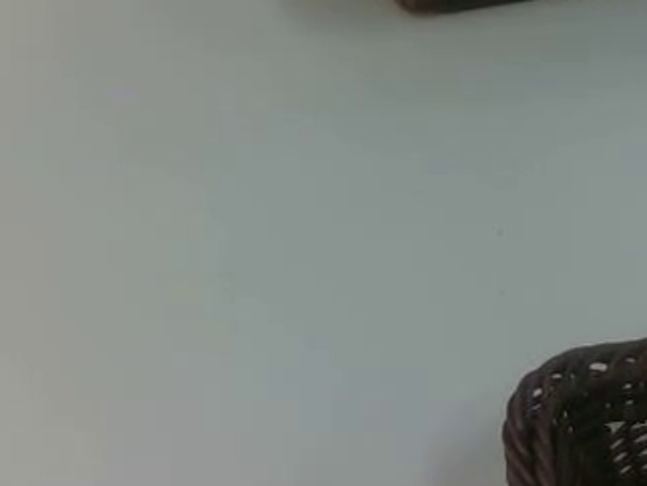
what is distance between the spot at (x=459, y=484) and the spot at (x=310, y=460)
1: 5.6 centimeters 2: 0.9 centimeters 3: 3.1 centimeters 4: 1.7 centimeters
1
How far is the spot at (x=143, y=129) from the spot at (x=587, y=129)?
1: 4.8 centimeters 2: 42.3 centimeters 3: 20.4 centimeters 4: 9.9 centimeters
3
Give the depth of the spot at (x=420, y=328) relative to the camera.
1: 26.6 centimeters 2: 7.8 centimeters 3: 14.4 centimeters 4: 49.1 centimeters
4
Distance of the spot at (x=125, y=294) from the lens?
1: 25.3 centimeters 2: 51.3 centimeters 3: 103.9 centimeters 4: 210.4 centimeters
2
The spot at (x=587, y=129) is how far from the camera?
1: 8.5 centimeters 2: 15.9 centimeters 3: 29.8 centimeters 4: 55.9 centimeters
4
